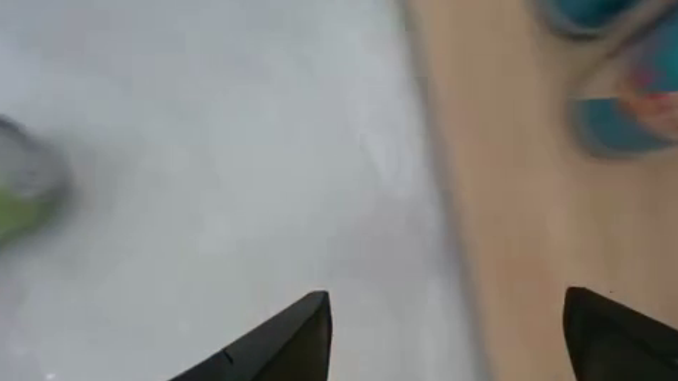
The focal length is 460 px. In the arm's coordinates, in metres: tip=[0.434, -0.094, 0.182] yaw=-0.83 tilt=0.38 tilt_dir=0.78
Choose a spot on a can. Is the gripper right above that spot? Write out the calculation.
Can: at (9, 175)
Spot straight below the gripper: (425, 276)
Offset right in the image ~ -0.218 m
Offset up in the image ~ 0.055 m
Image right, in the arm's axes = (cos(yaw), sin(yaw)) = (cos(-0.83), sin(-0.83)) = (0.675, -0.738)
Image up, in the arm's axes = (-sin(yaw), cos(yaw)) = (0.738, 0.675)
Move = offset right * image right + offset up * image up = -0.218 * (0.675, -0.738) + 0.055 * (0.738, 0.675) = (-0.107, 0.198) m
Goal = tip + move = (0.434, -0.094) + (-0.107, 0.198) = (0.327, 0.104) m
Distance to move = sqrt((-0.107)**2 + 0.198**2) = 0.225 m
Lined up (within 0.02 m)? 0.225 >= 0.02, so no
